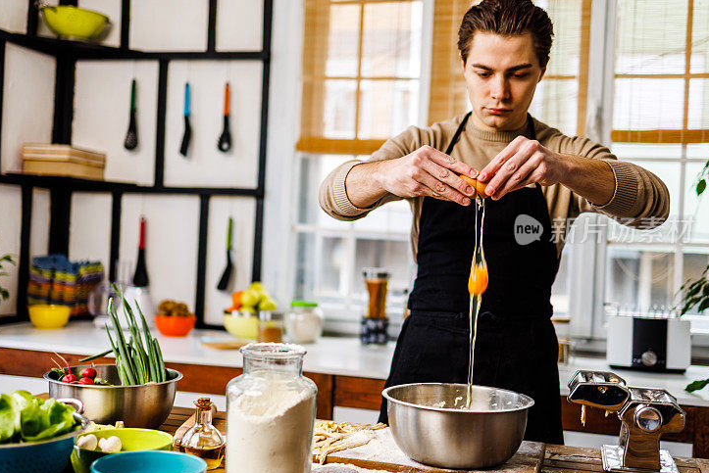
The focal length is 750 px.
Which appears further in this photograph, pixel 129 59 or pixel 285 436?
pixel 129 59

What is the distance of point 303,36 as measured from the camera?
137 inches

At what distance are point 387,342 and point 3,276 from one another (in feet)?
5.79

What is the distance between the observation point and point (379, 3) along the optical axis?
3426 mm

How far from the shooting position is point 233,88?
3543 mm

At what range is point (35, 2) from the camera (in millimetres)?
3493

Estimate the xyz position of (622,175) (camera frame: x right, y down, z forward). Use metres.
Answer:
(0.62, -0.14, 1.76)

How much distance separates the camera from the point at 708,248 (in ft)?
10.4

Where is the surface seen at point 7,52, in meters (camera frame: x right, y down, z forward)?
(-1.56, -0.83, 3.34)

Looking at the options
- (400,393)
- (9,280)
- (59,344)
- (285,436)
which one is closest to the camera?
(285,436)

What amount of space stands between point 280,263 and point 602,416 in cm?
162

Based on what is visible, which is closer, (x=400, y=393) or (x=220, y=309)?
(x=400, y=393)

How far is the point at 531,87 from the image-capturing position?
1935 mm

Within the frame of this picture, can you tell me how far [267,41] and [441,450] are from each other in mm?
2609

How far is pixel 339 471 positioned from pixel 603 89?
8.25ft

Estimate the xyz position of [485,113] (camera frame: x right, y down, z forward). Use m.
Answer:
(0.34, -0.32, 1.97)

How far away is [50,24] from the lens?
3374 millimetres

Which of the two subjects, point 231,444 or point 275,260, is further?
point 275,260

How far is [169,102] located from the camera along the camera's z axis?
3607 millimetres

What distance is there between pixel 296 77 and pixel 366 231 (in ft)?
2.58

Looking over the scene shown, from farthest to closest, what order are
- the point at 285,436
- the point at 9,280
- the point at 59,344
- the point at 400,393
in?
the point at 9,280 > the point at 59,344 > the point at 400,393 > the point at 285,436

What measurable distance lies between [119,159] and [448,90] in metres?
1.62

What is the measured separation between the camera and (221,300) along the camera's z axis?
356 cm
